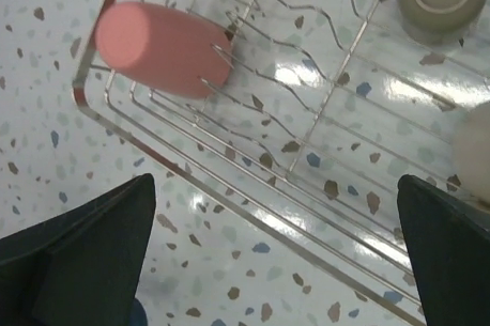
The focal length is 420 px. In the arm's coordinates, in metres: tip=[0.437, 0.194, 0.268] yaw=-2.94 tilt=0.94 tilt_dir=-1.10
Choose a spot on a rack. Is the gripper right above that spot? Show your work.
Rack: pixel (333, 106)
Going straight down, the gripper lands at: (374, 159)
Error right in the picture ≈ -0.038 m
Error up in the picture ≈ 0.050 m
Picture right, in the arm's axes = (cos(yaw), sin(yaw)) = (cos(-2.94), sin(-2.94)) = (-0.980, -0.200)
Picture up, in the arm's axes = (-sin(yaw), cos(yaw)) = (0.200, -0.980)
Move = error right × picture right + error up × picture up = -0.038 × (-0.980, -0.200) + 0.050 × (0.200, -0.980) = (0.047, -0.041) m
Target = tip + move = (0.437, 0.194) + (0.047, -0.041) = (0.484, 0.153) m
Length of the move = √(0.047² + (-0.041)²) = 0.062 m
Lined up (within 0.02 m)? 0.062 ≥ 0.02, so no
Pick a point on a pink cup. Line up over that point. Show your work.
Pink cup: pixel (157, 45)
Going straight down, the gripper lands at: (374, 159)
Error right in the picture ≈ -0.141 m
Error up in the picture ≈ 0.089 m
Picture right, in the arm's axes = (cos(yaw), sin(yaw)) = (cos(-2.94), sin(-2.94)) = (-0.980, -0.200)
Picture up, in the arm's axes = (-sin(yaw), cos(yaw)) = (0.200, -0.980)
Move = error right × picture right + error up × picture up = -0.141 × (-0.980, -0.200) + 0.089 × (0.200, -0.980) = (0.156, -0.059) m
Target = tip + move = (0.437, 0.194) + (0.156, -0.059) = (0.593, 0.135) m
Length of the move = √(0.156² + (-0.059)²) = 0.167 m
Lined up before moving (within 0.02 m)? 0.167 ≥ 0.02, so no
